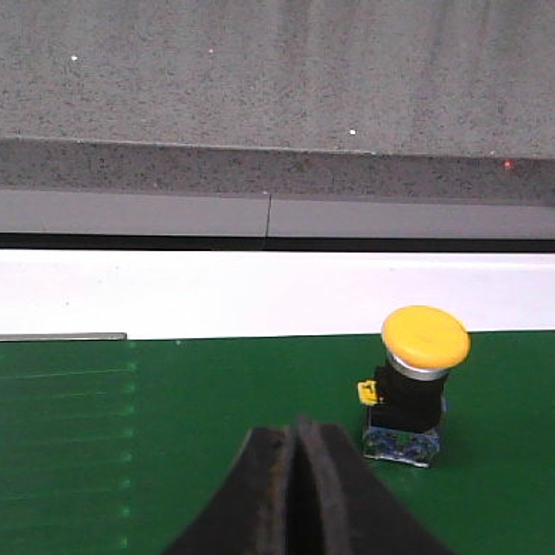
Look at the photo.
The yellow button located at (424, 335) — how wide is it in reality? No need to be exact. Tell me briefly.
It measures about 4 centimeters.
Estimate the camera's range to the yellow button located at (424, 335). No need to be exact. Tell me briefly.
The depth is 31 centimeters.
